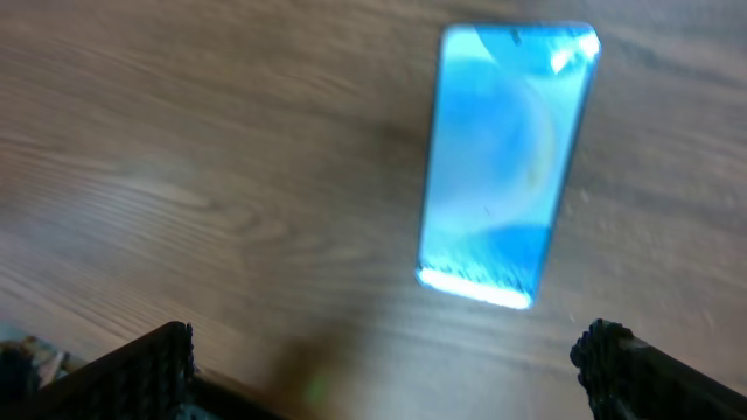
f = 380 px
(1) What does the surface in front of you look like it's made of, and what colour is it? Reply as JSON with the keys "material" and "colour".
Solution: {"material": "wood", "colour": "brown"}
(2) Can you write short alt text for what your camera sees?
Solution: Phone with lit blue screen on a wooden surface
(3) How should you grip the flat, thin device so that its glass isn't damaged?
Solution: Gently, by its long edges
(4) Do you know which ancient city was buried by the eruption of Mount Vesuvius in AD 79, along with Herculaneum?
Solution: Pompeii was buried by that eruption.
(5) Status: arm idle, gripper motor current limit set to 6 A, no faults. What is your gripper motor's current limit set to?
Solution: 6 A
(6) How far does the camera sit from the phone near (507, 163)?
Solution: Looks like 0.212 metres.
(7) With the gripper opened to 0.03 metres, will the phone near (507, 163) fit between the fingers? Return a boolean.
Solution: false
